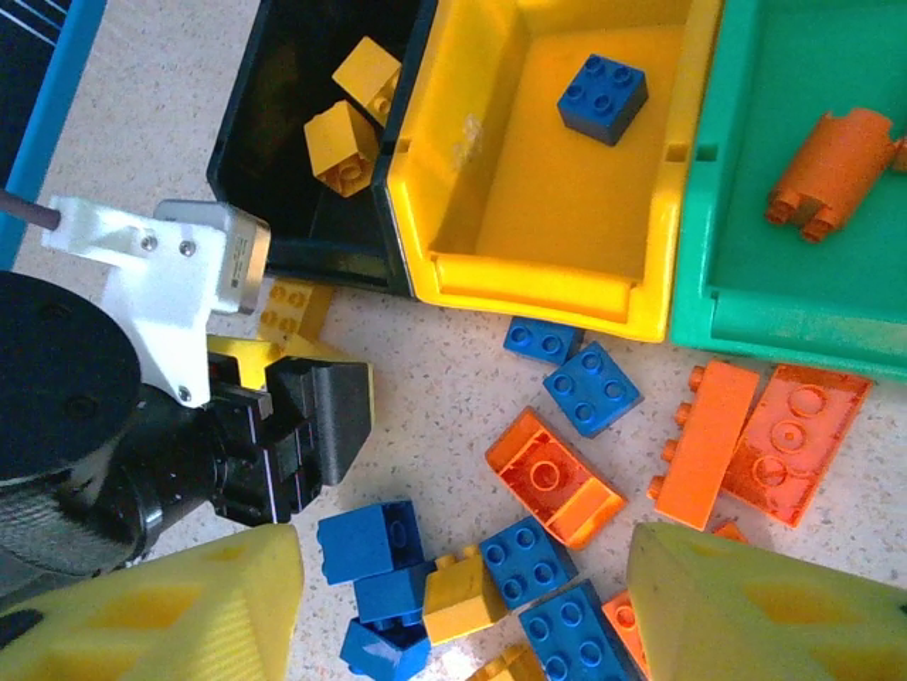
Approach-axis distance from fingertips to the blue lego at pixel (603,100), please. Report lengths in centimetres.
22.4 cm along the approach axis.
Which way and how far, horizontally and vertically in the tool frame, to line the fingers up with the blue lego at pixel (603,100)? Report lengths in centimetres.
Move the gripper 6.9 cm right and 6.1 cm up.
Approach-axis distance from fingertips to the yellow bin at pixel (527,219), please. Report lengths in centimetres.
22.4 cm along the approach axis.
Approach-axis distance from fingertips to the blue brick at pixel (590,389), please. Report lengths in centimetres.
14.5 cm along the approach axis.
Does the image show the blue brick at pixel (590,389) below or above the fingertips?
The blue brick at pixel (590,389) appears above the fingertips in the image.
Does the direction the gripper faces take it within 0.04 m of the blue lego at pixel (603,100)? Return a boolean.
False
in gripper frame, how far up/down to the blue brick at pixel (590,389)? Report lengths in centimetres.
You'd move 5.4 cm down.
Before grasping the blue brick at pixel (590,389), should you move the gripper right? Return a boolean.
True
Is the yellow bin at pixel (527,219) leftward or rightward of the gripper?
From what I can see, right.
